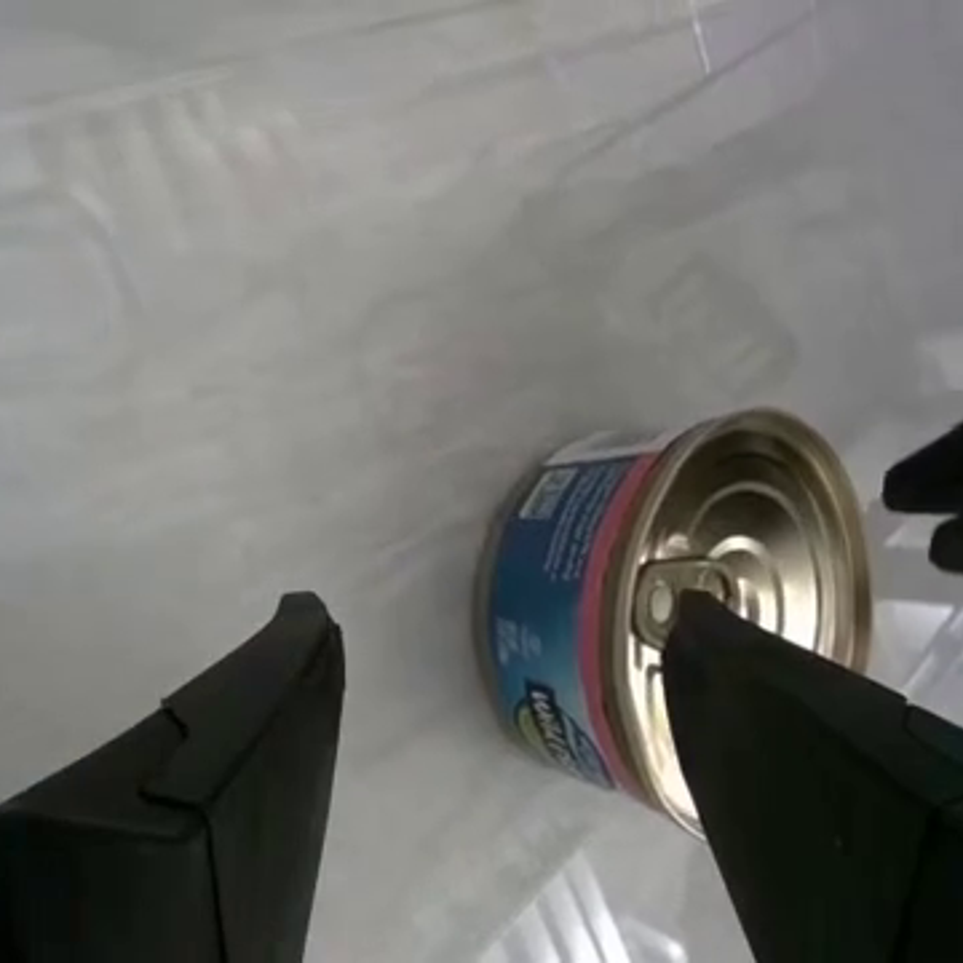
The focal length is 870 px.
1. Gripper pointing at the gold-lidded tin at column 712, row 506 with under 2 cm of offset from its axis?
No.
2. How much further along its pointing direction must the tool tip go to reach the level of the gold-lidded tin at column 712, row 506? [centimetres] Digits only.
5.7
